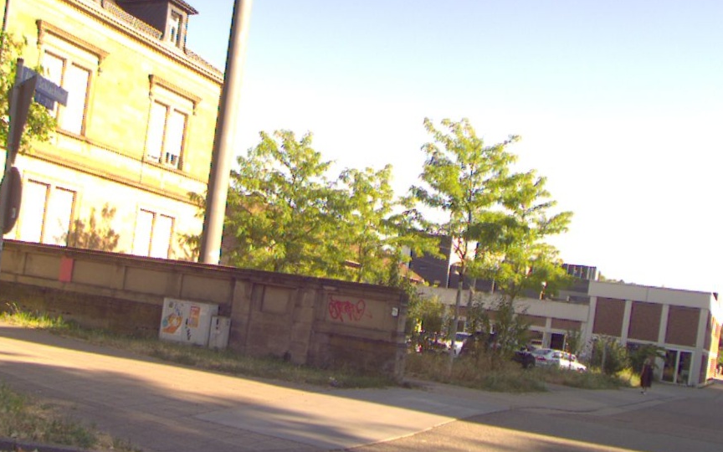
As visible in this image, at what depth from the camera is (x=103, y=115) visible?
27.3 m

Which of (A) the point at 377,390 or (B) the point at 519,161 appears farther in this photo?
(B) the point at 519,161

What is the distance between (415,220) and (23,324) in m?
10.7

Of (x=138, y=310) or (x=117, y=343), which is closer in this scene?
(x=117, y=343)

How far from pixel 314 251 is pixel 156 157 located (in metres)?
7.80

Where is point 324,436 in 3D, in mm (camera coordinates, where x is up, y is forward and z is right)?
(-2162, 8674, -406)

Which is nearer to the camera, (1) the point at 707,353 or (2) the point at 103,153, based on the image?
(2) the point at 103,153

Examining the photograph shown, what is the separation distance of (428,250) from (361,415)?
20.3m

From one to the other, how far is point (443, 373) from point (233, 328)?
296 inches

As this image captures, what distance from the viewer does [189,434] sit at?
7950mm

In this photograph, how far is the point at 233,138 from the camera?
18.1m

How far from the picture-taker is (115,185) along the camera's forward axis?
91.6 ft

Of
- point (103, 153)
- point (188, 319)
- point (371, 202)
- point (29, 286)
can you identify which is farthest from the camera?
point (103, 153)

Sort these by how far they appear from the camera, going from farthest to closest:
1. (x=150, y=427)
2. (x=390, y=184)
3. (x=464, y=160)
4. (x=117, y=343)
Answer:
(x=390, y=184)
(x=464, y=160)
(x=117, y=343)
(x=150, y=427)

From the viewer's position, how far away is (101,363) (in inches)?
472

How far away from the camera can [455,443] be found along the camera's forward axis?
9.24m

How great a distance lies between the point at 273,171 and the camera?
84.4 ft

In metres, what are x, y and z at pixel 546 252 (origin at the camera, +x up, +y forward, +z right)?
(-0.87, 27.17, 5.86)

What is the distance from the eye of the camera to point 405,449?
8.63m

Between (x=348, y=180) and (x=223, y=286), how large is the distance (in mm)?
8702

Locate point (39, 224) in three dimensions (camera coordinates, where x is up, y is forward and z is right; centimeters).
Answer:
(6, 2512, -1007)

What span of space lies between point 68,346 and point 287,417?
6071 millimetres

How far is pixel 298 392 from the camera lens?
11.5 m
